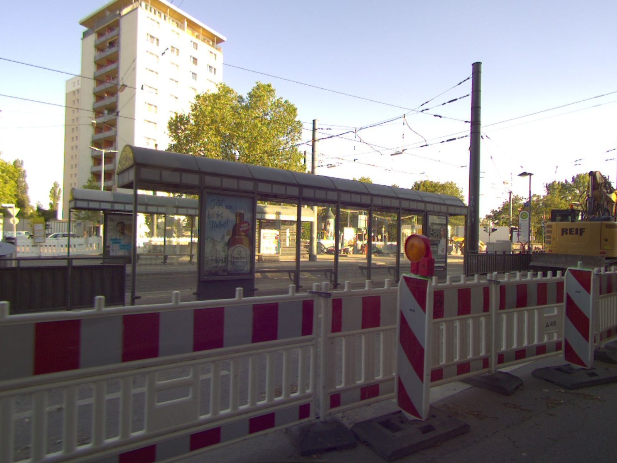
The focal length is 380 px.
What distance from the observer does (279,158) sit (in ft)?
131

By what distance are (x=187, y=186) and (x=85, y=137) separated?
7339 cm

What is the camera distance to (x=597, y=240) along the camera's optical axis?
1560cm

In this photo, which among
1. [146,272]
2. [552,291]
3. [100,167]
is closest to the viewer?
[552,291]

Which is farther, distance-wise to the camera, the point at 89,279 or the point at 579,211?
the point at 579,211

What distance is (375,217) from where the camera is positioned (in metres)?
36.1

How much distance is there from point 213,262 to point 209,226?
30.2 inches

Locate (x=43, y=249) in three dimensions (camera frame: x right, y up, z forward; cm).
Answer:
(-1421, -90, 1991)

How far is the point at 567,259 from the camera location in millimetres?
15455

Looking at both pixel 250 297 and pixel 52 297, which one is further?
pixel 250 297

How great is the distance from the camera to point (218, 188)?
8.13 m

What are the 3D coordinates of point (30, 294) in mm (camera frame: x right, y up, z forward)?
(-4595, -992, 6131)

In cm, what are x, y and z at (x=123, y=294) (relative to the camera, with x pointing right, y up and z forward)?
(-411, -134, 831)

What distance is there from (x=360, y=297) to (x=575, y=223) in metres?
12.0

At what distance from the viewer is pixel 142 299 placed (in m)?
7.70

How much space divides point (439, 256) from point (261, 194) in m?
6.73

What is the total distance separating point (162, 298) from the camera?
7744 mm

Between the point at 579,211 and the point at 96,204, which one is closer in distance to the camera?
the point at 96,204

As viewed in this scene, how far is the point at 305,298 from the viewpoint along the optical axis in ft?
28.5

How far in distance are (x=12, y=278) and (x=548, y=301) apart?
7.73m

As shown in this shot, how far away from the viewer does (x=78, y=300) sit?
21.6 ft

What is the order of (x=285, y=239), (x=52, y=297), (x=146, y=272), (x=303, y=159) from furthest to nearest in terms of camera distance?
(x=303, y=159) > (x=285, y=239) > (x=146, y=272) > (x=52, y=297)

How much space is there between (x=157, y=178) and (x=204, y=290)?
7.97 feet
